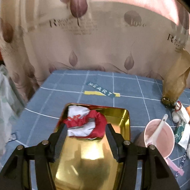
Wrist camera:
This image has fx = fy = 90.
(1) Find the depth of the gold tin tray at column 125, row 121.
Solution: 9.0 inches
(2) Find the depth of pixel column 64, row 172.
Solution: 5.8 inches
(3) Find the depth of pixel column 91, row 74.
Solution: 17.2 inches
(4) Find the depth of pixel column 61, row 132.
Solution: 3.4 inches
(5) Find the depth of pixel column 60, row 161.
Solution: 6.6 inches
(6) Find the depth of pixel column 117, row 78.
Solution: 16.2 inches
